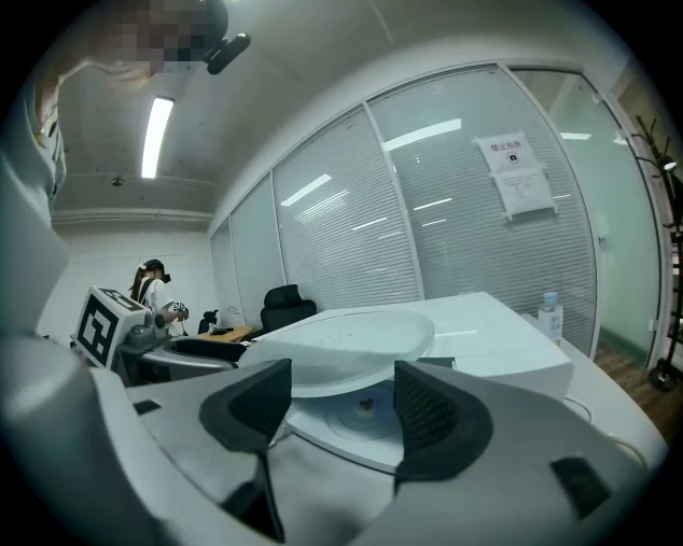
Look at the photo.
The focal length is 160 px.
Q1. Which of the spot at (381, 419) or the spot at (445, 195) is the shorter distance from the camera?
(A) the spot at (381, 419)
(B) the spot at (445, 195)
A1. (A) the spot at (381, 419)

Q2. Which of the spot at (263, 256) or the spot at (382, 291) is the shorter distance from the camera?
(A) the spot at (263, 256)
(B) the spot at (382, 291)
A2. (B) the spot at (382, 291)

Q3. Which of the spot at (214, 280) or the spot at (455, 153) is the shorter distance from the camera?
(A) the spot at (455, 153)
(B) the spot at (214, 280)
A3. (A) the spot at (455, 153)

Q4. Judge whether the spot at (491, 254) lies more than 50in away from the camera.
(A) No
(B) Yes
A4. (A) No

